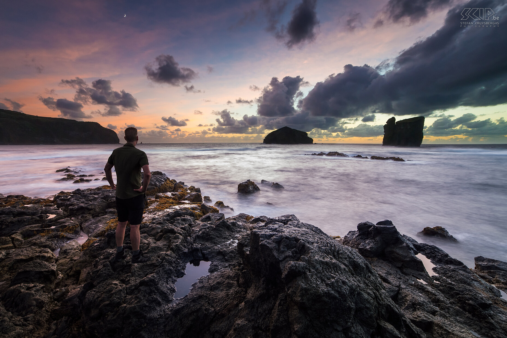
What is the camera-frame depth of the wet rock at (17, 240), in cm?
416.8
